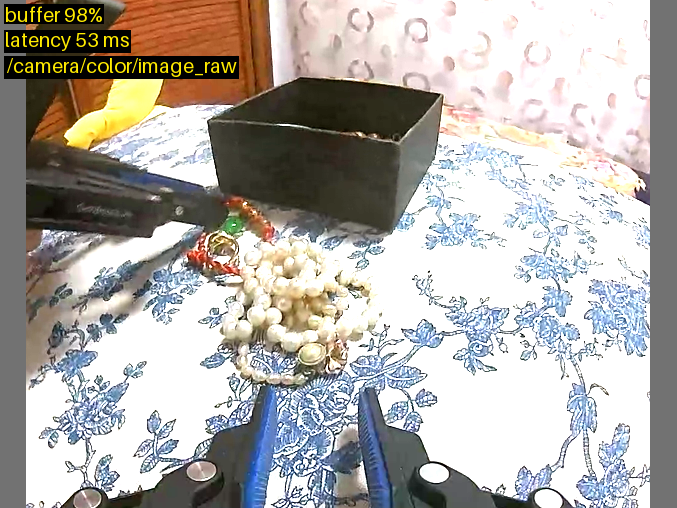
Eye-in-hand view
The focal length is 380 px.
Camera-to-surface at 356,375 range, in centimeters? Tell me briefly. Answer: The depth at the surface at 356,375 is 14.7 cm.
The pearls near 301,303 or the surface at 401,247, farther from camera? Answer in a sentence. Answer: Of the pearls near 301,303 and the surface at 401,247, the more distant from the viewpoint is the surface at 401,247.
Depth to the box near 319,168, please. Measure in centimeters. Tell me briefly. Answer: The depth of the box near 319,168 is 21.5 cm.
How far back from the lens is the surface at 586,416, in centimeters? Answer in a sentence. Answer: The distance between the lens and the surface at 586,416 is 12.6 cm.
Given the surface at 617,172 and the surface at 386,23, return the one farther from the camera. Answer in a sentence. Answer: Of the surface at 617,172 and the surface at 386,23, the more distant from the viewpoint is the surface at 386,23.
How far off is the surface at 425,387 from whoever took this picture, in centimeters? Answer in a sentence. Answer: From the lens, the surface at 425,387 is about 14.1 cm away.
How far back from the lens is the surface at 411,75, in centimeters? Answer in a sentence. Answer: In this image, the depth of the surface at 411,75 is roughly 195.6 cm.
